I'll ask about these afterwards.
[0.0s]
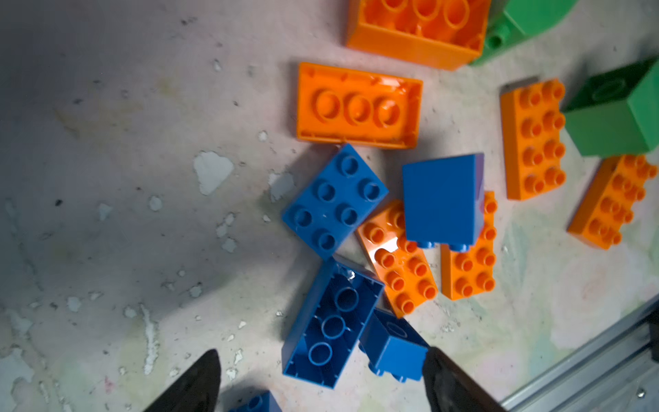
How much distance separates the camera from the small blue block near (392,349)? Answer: 12.4 centimeters
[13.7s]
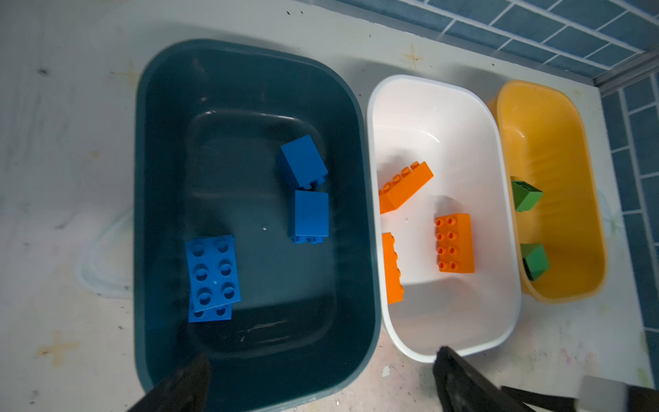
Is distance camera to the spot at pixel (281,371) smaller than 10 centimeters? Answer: No
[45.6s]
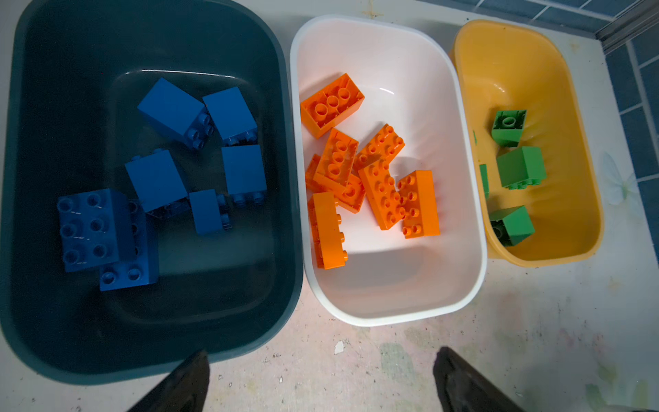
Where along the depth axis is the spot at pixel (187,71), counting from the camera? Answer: 22.0 centimeters
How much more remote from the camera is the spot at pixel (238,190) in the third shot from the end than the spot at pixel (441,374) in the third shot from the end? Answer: 4.2 centimeters
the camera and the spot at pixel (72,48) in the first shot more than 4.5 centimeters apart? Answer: Yes
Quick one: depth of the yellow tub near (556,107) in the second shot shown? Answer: 30.1 centimeters
